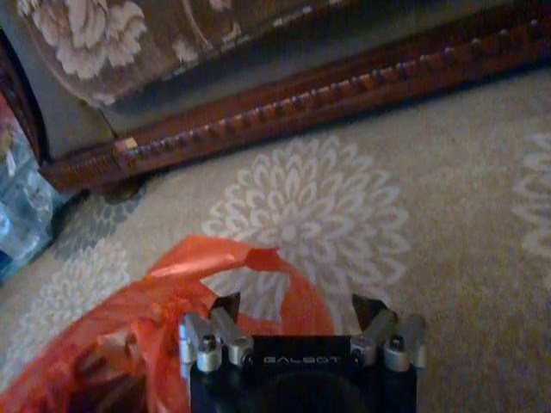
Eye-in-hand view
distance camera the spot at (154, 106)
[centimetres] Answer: I'd say 62.3 centimeters.
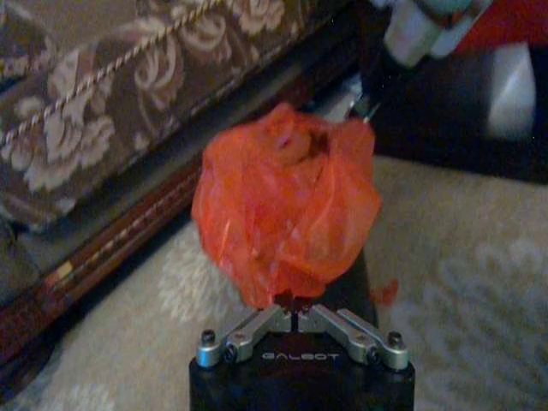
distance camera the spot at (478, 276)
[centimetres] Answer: I'd say 50.2 centimeters.
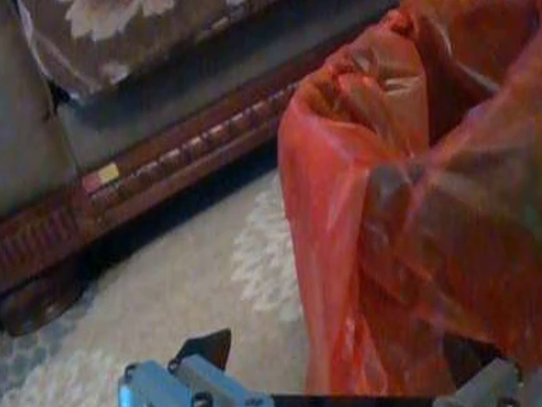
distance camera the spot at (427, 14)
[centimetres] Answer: I'd say 36.7 centimeters.
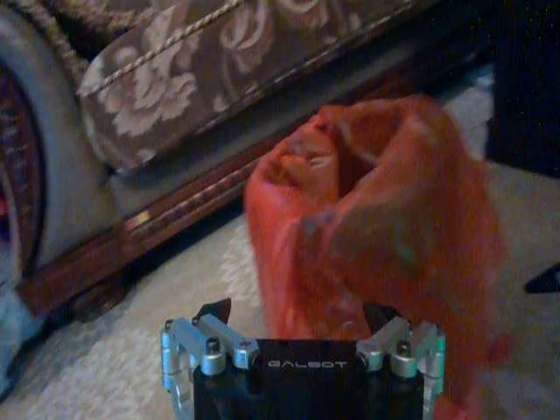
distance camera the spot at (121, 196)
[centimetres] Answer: I'd say 73.2 centimeters.
